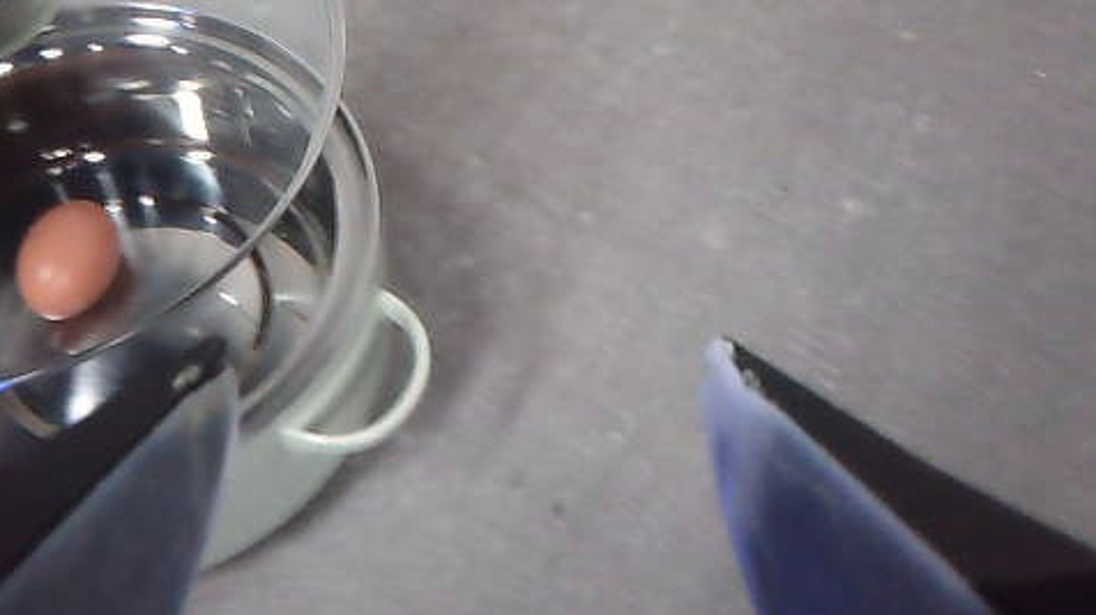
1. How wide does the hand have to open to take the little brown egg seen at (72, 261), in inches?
2.0 in.
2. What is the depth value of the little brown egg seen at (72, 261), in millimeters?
462 mm.
